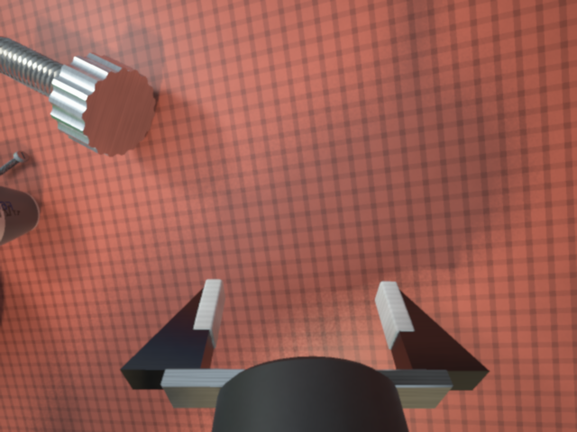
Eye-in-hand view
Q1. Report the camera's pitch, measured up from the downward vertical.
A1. about 14 degrees

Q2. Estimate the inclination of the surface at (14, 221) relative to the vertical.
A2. about 15 degrees

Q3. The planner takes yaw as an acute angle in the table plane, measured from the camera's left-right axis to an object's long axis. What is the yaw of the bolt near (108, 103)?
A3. about 26 degrees

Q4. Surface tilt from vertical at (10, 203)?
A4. about 15 degrees

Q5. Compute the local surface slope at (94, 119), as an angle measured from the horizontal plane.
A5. about 90 degrees

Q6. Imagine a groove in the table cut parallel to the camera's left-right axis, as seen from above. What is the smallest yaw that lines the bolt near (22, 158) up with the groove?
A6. about 27 degrees

